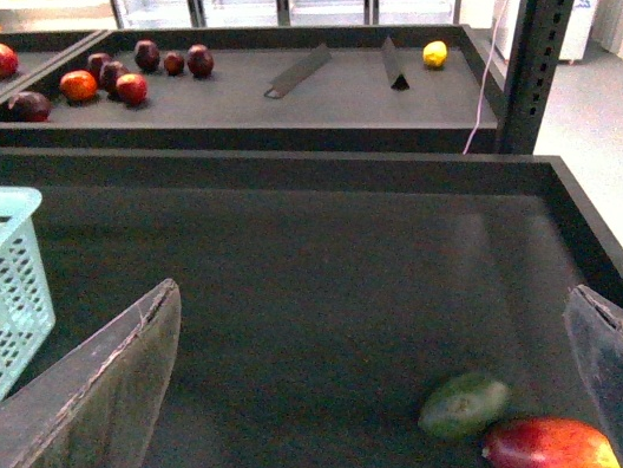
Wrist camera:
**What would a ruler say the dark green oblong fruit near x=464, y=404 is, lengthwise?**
I'd put the dark green oblong fruit near x=464, y=404 at 3.6 inches.

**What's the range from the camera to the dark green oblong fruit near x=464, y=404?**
I'd estimate 18.1 inches.

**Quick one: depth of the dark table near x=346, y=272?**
Looks like 26.8 inches.

